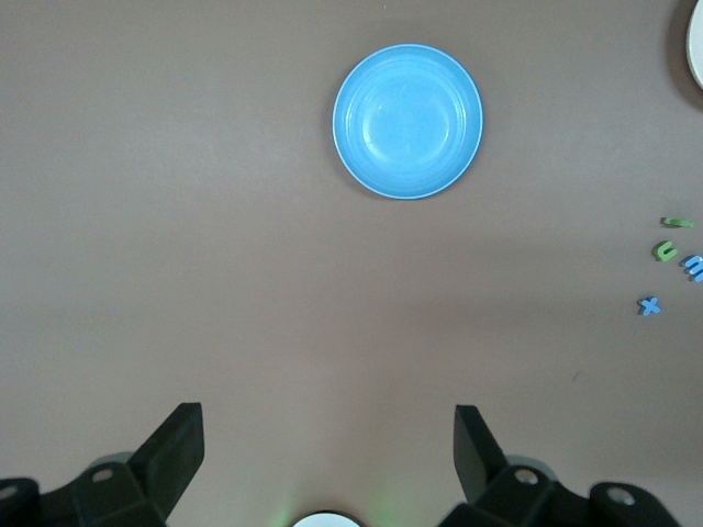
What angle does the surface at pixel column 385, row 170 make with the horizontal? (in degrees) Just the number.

12

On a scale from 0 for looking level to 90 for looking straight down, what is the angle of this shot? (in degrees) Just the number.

80

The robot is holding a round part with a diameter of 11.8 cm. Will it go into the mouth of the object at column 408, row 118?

Yes

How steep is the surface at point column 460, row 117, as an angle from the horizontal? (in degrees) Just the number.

19

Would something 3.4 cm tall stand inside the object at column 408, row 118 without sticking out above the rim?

No

